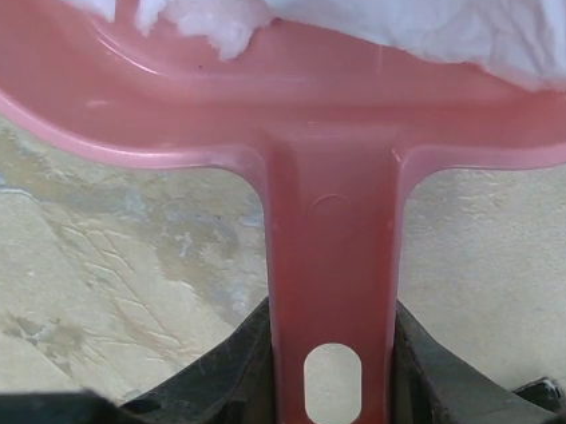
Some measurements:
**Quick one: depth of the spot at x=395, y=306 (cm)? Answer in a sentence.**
From the viewpoint of this photo, the spot at x=395, y=306 is 10.6 centimetres away.

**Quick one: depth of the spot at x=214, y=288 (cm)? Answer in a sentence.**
From the viewpoint of this photo, the spot at x=214, y=288 is 17.6 centimetres away.

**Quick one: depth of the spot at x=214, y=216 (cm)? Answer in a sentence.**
From the viewpoint of this photo, the spot at x=214, y=216 is 15.8 centimetres away.

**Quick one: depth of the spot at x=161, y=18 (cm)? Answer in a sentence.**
From the viewpoint of this photo, the spot at x=161, y=18 is 11.7 centimetres away.

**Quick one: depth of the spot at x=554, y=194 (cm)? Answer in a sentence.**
From the viewpoint of this photo, the spot at x=554, y=194 is 14.7 centimetres away.

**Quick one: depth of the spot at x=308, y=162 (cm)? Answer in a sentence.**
From the viewpoint of this photo, the spot at x=308, y=162 is 9.9 centimetres away.

